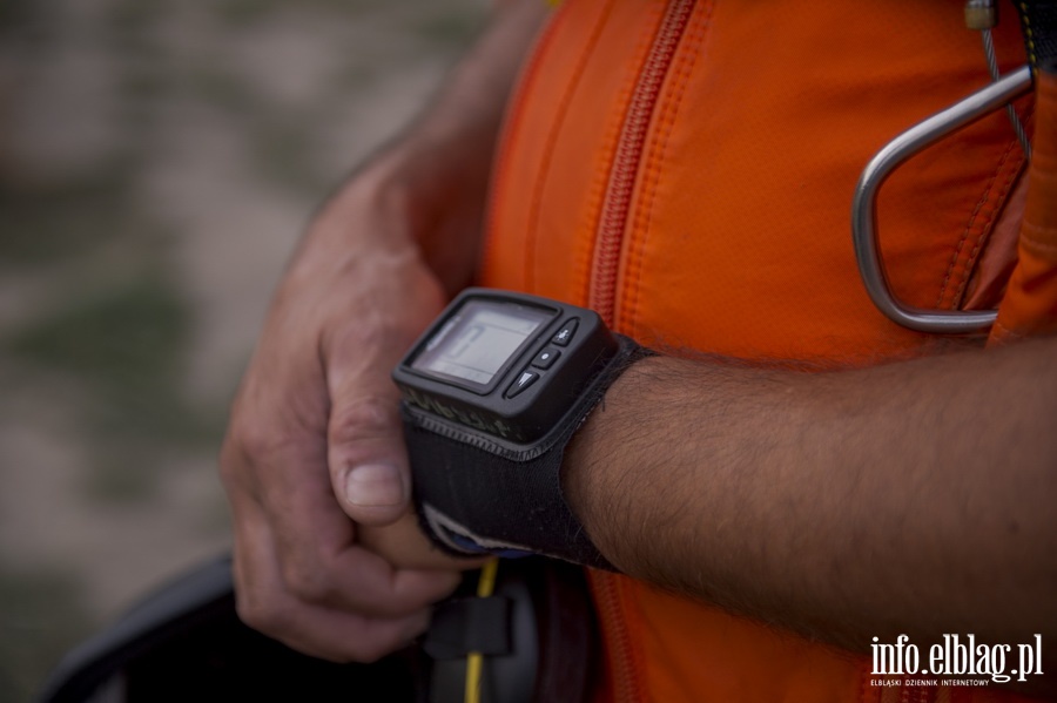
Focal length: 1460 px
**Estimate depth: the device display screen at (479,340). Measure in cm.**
38.3 cm

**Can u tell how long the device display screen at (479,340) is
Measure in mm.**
38 mm

